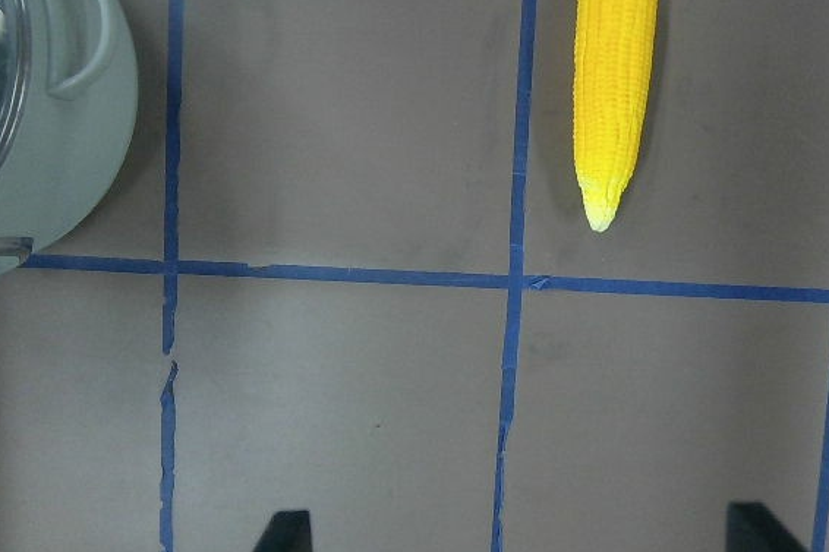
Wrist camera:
What planar move lines the claw up with the pot at x=62, y=41, no forward motion? Answer in a sentence. In its own frame, the gripper should go toward the pot at x=62, y=41 by 22.2 cm to the left and 16.0 cm up.
What planar move lines the claw up with the corn at x=615, y=25, no forward motion? Answer in a sentence. In its own frame, the gripper should go toward the corn at x=615, y=25 by 8.0 cm to the right and 18.7 cm up.
Tell me how much farther the gripper must advance to line up with the corn at x=615, y=25. Answer in a sentence. Depth-wise, along the approach, the corn at x=615, y=25 lies in front of the fingers by 28.5 cm.
how far is the pot at x=62, y=41 in front of gripper along the direction its pointing
Answer in a sentence. The remaining forward travel before the fingers are even with the pot at x=62, y=41 is 20.5 cm.
